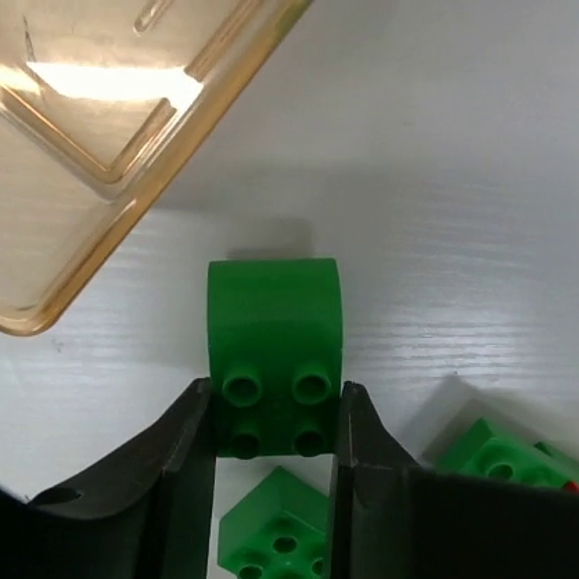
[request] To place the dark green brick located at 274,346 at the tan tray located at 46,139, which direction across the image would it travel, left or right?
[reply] Left
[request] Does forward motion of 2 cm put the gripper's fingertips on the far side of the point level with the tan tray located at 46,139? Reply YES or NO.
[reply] NO
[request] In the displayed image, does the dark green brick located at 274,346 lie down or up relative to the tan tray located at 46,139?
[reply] Down
